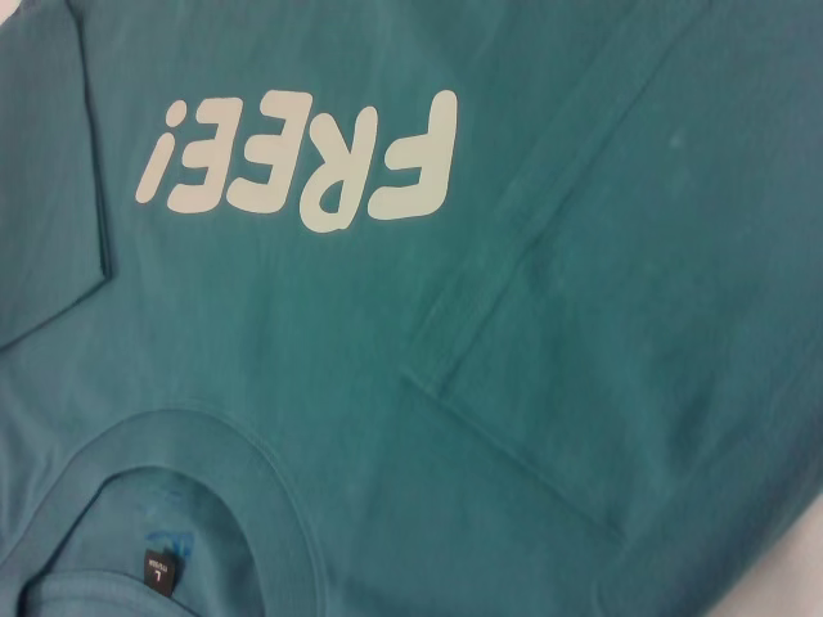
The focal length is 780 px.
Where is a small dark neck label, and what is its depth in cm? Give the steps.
Position in the image: (158, 568)
Edges: (157, 591), (160, 554)
Apparent size = sqrt((160 - 157)^2 + (591 - 554)^2) = 37 px
Physical size ≈ 1.4 cm
Depth = focal length * physical size / apparent size = 780 * 1.4 / 37 = 29.5 cm
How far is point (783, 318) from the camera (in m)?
0.209
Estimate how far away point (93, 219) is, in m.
0.392
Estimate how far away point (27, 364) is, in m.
0.392
